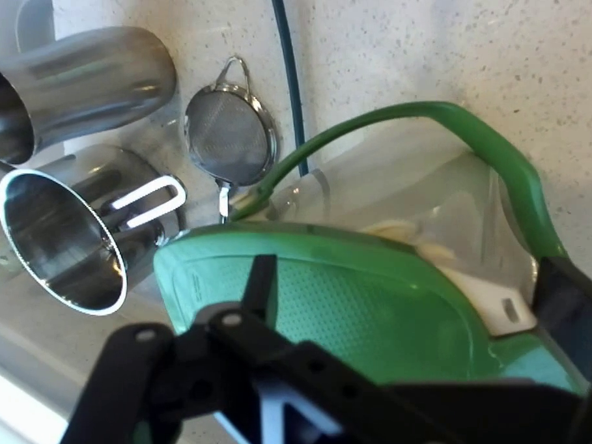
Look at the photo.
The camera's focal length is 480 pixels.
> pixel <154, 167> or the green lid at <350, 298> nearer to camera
The green lid at <350, 298> is nearer the lens.
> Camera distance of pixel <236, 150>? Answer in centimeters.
I'd say 45.4 cm.
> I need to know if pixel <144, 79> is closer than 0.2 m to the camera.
no
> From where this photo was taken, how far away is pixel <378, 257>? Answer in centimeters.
16.6 cm from the camera.
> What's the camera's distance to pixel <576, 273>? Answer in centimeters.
Pixel <576, 273> sits about 13.8 cm away.
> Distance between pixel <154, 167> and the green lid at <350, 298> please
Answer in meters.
Just about 0.421 m.
